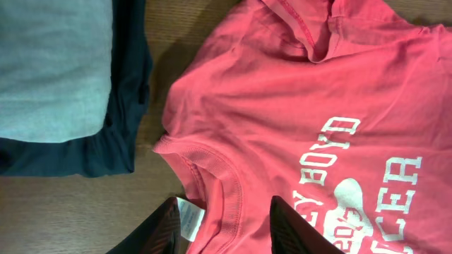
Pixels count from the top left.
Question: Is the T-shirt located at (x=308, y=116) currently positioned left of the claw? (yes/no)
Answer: no

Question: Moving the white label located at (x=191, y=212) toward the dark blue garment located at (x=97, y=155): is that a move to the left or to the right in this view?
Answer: left

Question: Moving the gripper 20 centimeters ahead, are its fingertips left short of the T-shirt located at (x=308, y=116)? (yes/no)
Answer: no

